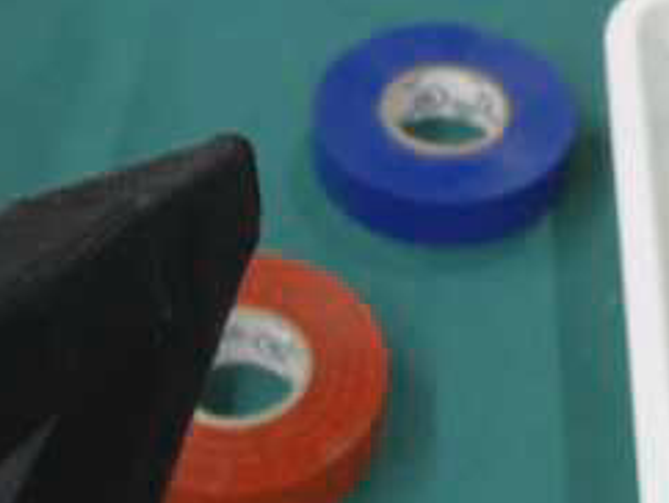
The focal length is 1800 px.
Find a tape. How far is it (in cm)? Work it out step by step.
Position in the image: (446, 122)
Opposite edges: (313, 134), (573, 134)
Apparent span = 573 - 313 = 260 px
True span ≈ 7.1 cm
Distance = focal length * true span / apparent span = 1800 * 7.1 / 260 = 49.2 cm
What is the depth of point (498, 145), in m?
0.49
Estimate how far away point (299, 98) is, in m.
0.52
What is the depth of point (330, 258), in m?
0.48
